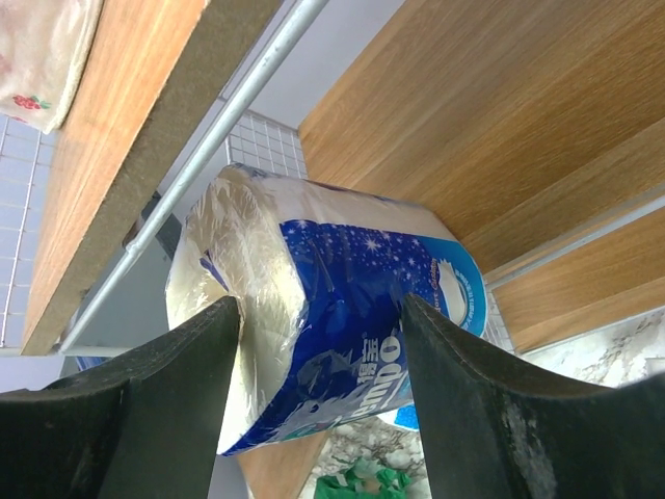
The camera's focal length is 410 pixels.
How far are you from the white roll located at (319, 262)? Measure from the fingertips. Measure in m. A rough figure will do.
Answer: 0.03 m from the fingertips.
